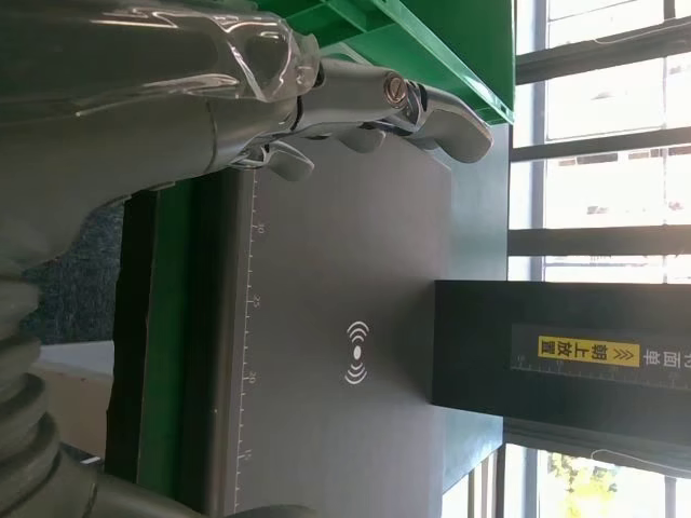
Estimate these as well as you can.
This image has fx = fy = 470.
closer to viewer the point at (379, 408) vs the point at (214, 484): point at (214, 484)
measured depth of the point at (352, 281) (millimetres): 364
the point at (520, 154) depth from viewpoint (millimetres): 3148
the plate near (361, 271) observed depth (millimetres): 375
the point at (516, 393) distance from lens (millimetres): 420
